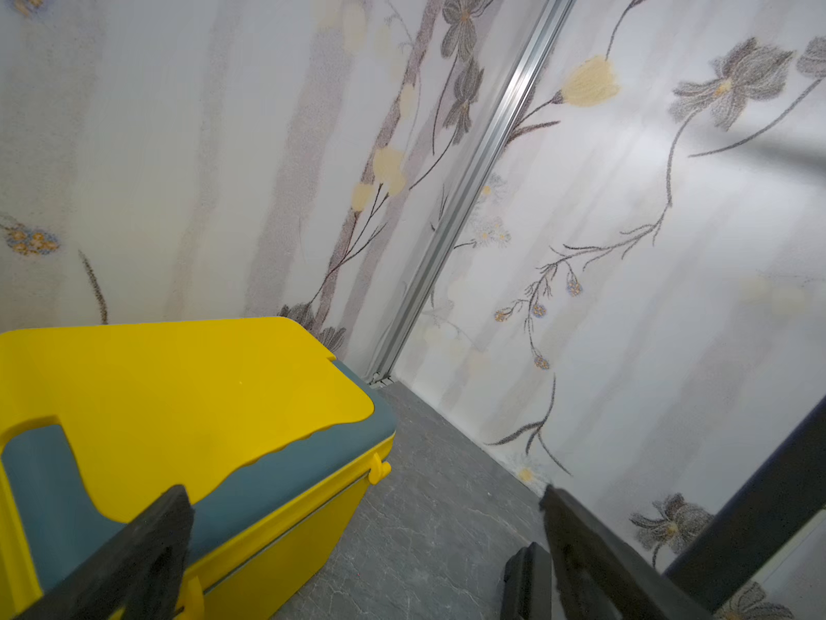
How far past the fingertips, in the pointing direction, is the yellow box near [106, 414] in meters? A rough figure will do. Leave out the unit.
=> 0.05
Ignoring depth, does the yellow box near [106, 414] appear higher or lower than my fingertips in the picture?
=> Higher
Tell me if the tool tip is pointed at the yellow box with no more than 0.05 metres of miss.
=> No
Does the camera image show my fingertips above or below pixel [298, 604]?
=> Above
